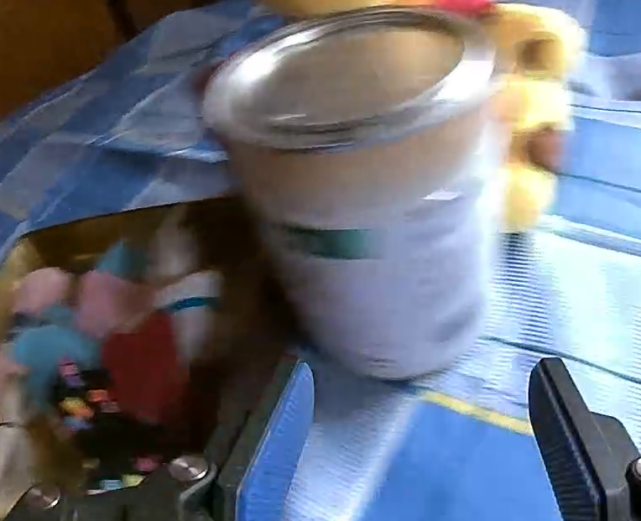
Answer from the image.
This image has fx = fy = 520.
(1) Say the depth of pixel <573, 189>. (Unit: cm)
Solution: Its depth is about 34 cm.
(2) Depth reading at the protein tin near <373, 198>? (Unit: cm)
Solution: Around 19 cm.
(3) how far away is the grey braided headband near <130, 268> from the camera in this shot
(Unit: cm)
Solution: There isn't a grey braided headband in this view.
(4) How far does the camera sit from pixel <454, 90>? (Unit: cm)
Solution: Approximately 17 cm.
